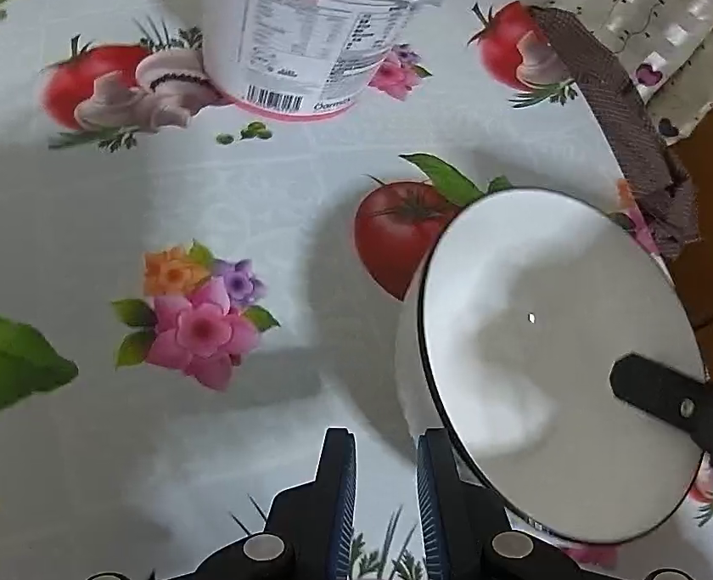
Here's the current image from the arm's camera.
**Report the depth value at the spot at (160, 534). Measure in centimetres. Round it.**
14 centimetres.

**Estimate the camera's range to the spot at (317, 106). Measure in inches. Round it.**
9 inches.

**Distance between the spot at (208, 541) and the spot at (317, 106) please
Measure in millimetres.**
188 millimetres.

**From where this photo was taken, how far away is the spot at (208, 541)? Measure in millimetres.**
146 millimetres.

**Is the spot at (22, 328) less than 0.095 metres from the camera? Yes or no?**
No.

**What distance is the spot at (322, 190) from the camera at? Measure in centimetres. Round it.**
22 centimetres.

